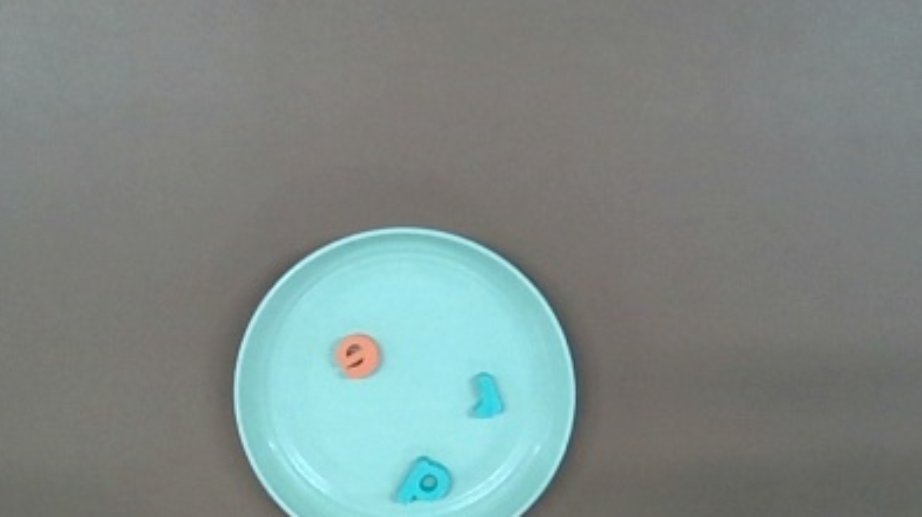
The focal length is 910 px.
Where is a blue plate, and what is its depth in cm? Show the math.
Position in the image: (413, 459)
Opposite edges: (235, 394), (574, 394)
Apparent size = 574 - 235 = 339 px
Actual size ≈ 19.8 cm
Distance = focal length × actual size / apparent size = 910 × 19.8 / 339 = 53.2 cm
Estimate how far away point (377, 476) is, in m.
0.554
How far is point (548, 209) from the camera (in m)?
0.533
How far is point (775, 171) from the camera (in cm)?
52.8
